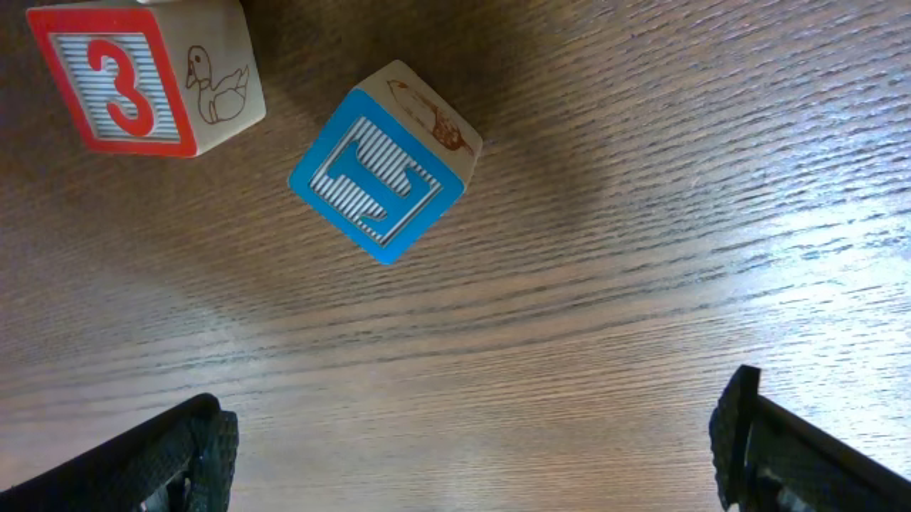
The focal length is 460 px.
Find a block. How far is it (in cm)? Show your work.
Pixel: (380, 175)
Edges: (333, 114), (445, 210)
Size in the image = √((445 - 333)² + (210 - 114)²) = 148 px
Actual size ≈ 3.0 cm
Depth = focal length · actual size / size in the image = 460 · 3.0 / 148 = 9.3 cm
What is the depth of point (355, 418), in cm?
19.6
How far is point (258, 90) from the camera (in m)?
0.120
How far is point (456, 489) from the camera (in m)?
0.212
